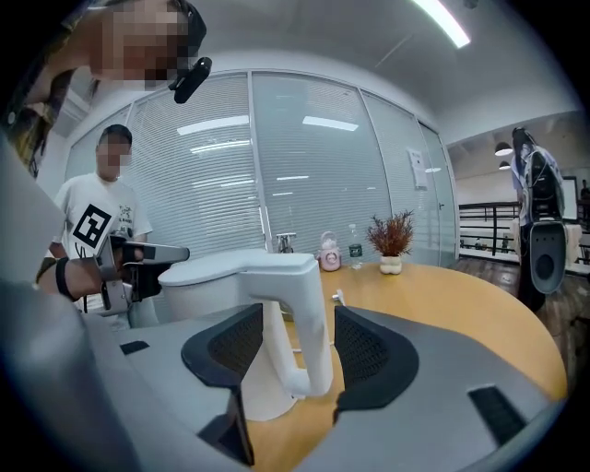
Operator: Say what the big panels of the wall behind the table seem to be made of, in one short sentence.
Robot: The panels seem to be made of glass.
Operator: what depth is the potted plant at 392,241 at
A rough figure will do. Spell it out.
Robot: Forty-seven centimetres
Operator: Taking depth into account, what's the distance between the pink container at 327,253 and the kettle handle at 305,295? A rough figure will do. Spell it out.
Robot: Sixty centimetres
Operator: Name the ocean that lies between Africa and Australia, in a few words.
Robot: the Indian Ocean
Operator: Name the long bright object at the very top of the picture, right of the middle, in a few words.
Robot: a ceiling light
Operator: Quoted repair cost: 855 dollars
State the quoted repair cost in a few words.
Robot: 855 dollars
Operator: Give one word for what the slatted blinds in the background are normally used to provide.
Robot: privacy
